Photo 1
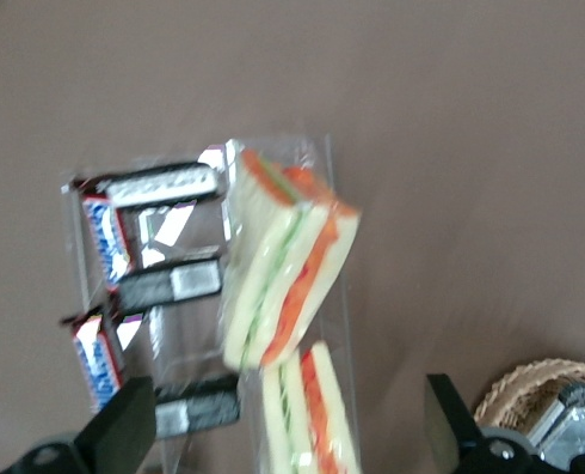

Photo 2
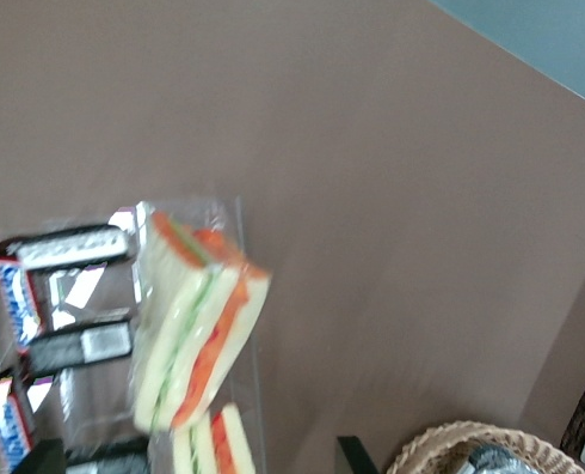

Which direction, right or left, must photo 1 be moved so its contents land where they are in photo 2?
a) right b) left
b
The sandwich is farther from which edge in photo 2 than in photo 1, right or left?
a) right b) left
a
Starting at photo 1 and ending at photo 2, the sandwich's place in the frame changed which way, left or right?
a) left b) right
a
